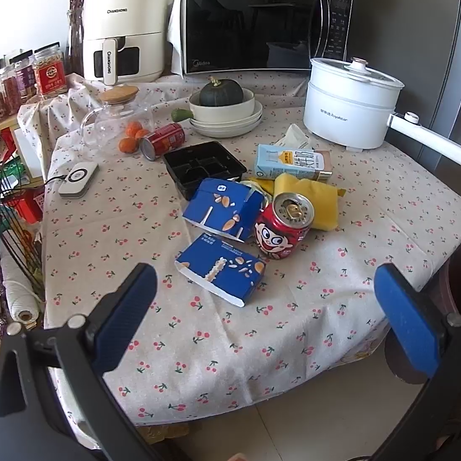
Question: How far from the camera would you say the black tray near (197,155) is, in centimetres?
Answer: 47.0 cm

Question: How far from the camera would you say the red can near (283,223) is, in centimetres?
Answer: 26.3 cm

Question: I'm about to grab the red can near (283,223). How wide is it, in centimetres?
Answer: 5.4 cm

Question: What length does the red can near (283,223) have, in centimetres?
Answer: 8.2 cm

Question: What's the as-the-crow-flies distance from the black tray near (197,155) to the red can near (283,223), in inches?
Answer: 10.7 in

